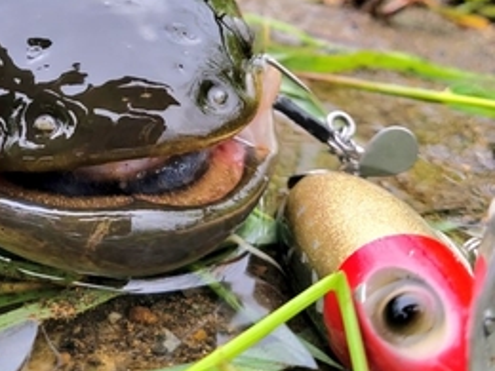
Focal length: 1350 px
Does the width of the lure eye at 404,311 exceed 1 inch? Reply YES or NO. NO
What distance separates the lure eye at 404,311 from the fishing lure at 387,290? around 0.2 inches
